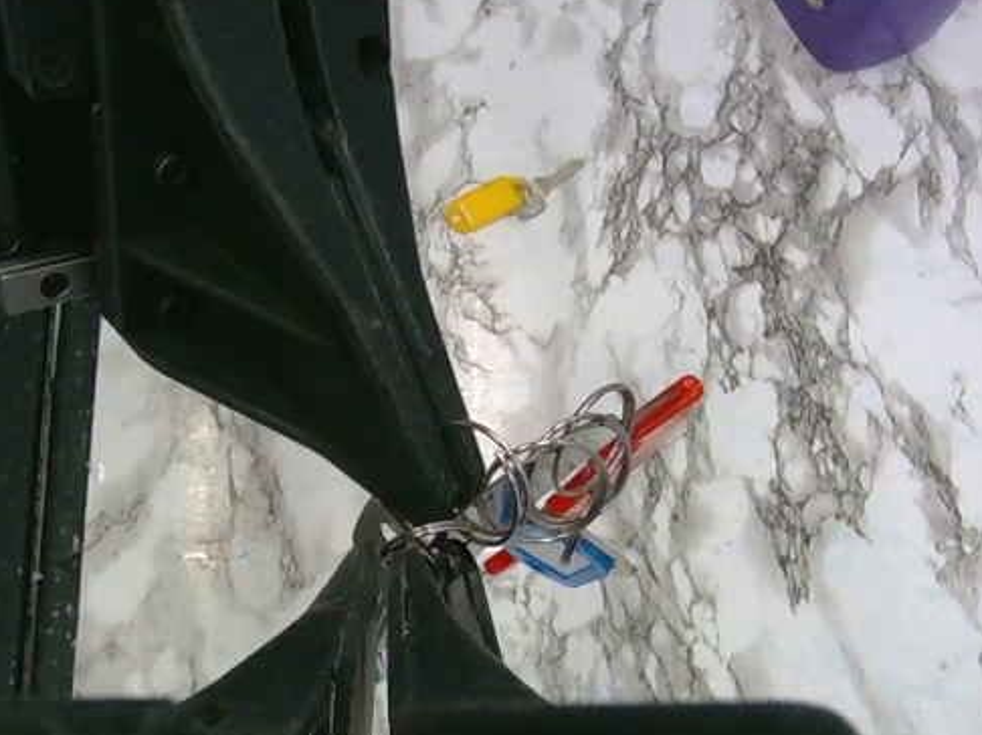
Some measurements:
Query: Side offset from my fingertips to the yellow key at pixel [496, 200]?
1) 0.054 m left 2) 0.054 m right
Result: 2
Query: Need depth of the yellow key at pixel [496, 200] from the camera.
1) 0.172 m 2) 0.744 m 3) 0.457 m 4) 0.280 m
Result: 3
